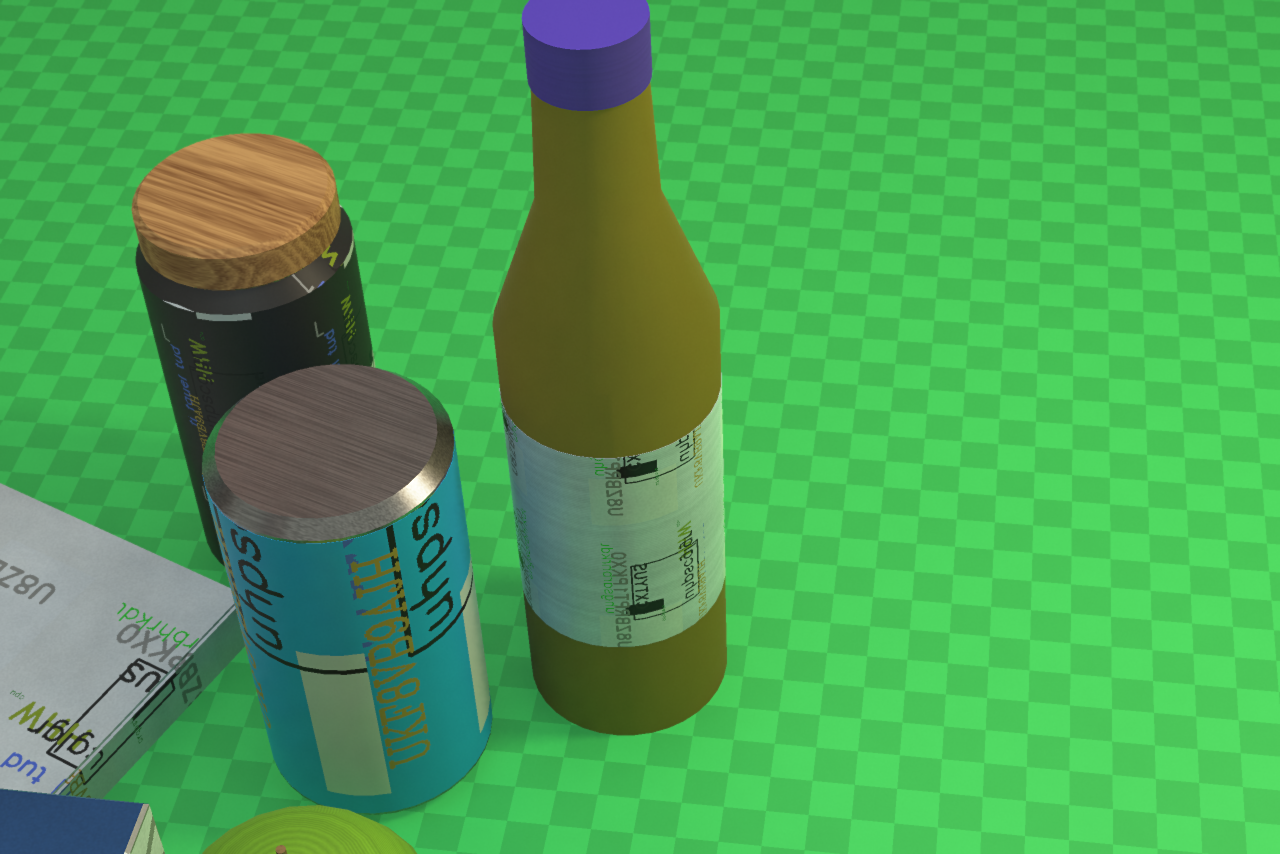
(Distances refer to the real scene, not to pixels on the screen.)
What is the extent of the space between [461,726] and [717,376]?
12.8 cm

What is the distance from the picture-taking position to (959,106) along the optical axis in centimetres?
87.0

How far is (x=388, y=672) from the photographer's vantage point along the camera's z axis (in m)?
0.584

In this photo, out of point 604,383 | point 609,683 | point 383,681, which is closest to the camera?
point 604,383

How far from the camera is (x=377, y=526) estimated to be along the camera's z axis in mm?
548

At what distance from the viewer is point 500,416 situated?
2.457 ft

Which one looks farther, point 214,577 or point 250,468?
point 214,577

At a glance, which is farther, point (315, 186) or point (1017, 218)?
point (1017, 218)

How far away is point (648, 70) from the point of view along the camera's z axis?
514 millimetres

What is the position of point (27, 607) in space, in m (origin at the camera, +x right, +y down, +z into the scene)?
(-0.188, 0.055, 0.668)

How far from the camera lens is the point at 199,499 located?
681mm

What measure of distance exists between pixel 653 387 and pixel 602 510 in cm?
4.4

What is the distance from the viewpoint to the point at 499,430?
0.744 m

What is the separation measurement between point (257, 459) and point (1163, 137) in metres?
0.435

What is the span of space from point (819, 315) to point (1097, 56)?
200 millimetres

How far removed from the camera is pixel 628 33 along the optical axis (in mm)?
502

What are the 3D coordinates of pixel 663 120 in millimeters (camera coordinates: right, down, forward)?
(9, -123, 871)
